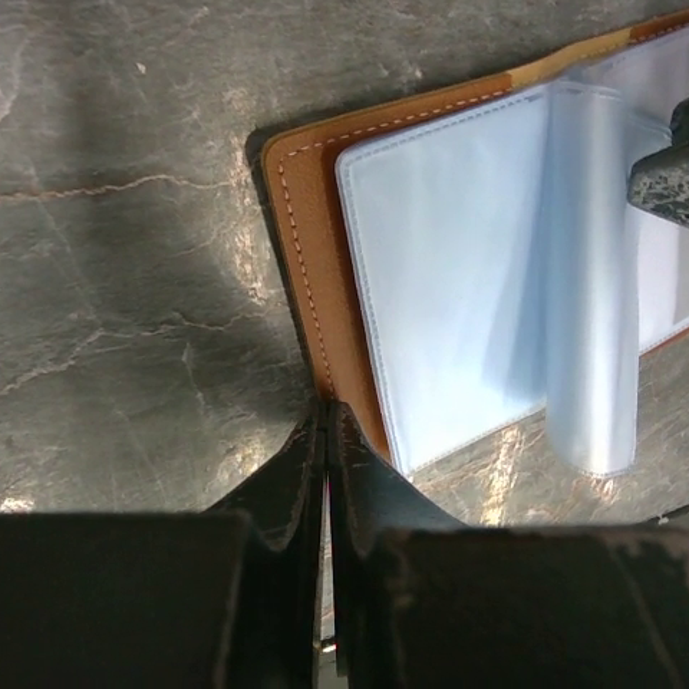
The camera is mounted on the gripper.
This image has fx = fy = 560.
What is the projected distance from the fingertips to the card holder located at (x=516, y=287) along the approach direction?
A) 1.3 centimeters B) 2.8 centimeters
B
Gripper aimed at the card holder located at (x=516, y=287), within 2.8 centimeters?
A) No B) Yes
A
